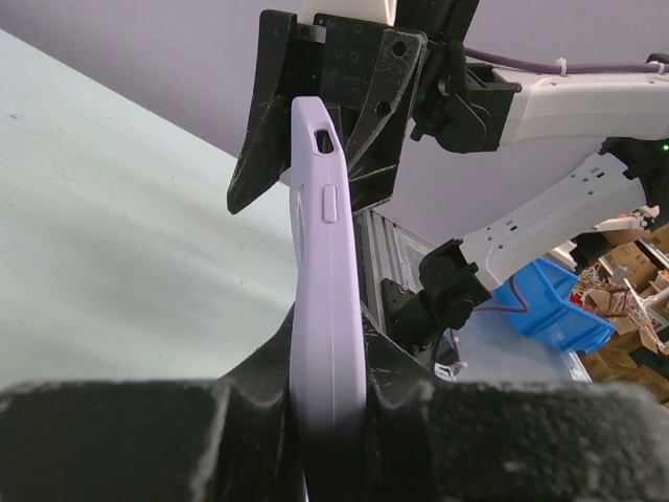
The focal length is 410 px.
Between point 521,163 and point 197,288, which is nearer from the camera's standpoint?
point 197,288

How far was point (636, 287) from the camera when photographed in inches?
154.26

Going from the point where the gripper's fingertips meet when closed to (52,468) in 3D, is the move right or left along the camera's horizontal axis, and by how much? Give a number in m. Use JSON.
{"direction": "left", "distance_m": 0.020}

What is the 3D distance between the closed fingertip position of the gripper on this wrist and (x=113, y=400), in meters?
0.117

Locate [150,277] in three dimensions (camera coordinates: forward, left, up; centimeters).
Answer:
(40.7, 18.8, -2.3)

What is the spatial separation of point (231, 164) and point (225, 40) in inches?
7.62

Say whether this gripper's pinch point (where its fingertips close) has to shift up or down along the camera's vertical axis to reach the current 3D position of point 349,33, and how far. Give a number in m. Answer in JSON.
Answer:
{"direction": "up", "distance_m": 0.149}

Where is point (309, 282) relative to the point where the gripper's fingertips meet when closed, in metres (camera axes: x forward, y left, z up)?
(-0.066, 0.004, 0.012)

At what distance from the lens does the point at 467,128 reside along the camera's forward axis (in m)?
0.336

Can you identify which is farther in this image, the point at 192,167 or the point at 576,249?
the point at 576,249

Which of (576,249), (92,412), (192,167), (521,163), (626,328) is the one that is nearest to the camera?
(92,412)

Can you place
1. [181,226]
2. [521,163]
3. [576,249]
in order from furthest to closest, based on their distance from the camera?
[576,249], [521,163], [181,226]

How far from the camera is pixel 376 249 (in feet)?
2.402

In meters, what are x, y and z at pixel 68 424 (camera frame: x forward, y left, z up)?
(0.033, 0.022, -0.014)

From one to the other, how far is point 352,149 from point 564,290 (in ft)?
2.962

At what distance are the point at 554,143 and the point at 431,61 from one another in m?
0.569

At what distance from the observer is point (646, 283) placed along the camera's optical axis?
3880mm

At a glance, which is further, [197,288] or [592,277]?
[592,277]

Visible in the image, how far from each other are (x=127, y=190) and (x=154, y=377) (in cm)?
24.1

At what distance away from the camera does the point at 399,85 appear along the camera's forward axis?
0.230 meters

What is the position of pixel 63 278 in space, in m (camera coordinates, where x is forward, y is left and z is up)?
(0.351, 0.239, -0.021)

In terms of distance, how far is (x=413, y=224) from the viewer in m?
0.872

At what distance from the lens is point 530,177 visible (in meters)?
0.813

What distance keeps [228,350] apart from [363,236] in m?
0.402

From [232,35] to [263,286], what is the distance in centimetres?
41.1

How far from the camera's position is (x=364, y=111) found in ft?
0.765

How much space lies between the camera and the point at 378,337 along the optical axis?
0.102 m
